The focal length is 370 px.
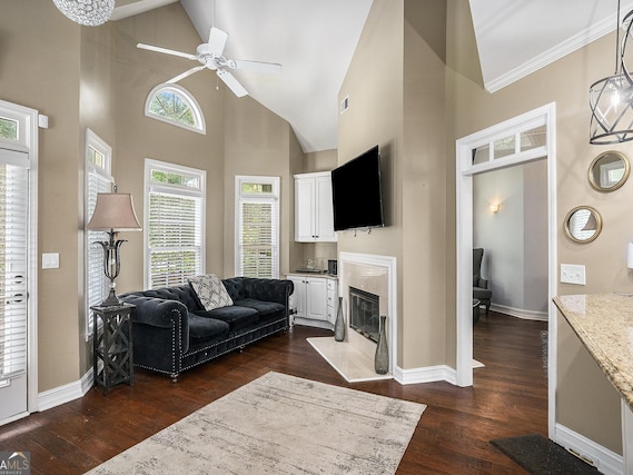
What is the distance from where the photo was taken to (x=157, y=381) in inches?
142

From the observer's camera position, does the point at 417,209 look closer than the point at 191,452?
No

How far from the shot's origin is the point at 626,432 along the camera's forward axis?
1309 mm

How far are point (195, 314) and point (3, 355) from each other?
202cm

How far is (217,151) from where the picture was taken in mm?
5881

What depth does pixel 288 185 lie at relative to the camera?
6.20 meters

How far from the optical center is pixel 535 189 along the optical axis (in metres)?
6.28

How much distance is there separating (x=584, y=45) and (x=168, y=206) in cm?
476

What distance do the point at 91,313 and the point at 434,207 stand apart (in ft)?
11.6

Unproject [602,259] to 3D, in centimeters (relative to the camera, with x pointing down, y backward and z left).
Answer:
(13, -224, -173)

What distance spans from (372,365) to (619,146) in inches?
114

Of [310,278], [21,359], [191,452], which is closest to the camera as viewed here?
[191,452]

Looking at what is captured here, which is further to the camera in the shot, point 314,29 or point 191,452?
point 314,29

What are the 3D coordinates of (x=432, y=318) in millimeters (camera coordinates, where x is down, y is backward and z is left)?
(796, -3623, -1135)

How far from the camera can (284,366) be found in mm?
4039

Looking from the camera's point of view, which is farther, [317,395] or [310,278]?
[310,278]

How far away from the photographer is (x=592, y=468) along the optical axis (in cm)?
221

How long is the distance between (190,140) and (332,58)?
2.33m

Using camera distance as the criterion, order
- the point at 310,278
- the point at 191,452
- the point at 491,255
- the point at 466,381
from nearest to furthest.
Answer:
the point at 191,452 < the point at 466,381 < the point at 310,278 < the point at 491,255

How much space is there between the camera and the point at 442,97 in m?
3.62

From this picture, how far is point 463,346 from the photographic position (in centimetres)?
344

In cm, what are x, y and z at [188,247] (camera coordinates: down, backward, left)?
(15, -542, 188)

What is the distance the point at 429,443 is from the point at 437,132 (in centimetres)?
269
